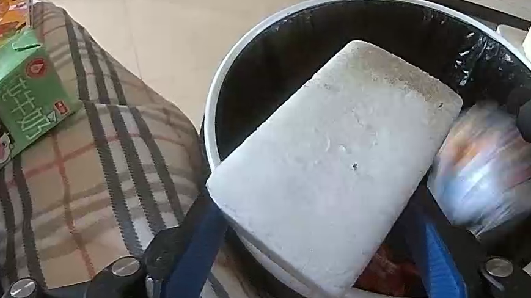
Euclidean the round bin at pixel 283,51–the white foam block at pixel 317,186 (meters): 0.15
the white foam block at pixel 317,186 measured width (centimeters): 5
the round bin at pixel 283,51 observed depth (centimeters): 23
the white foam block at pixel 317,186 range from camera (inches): 4
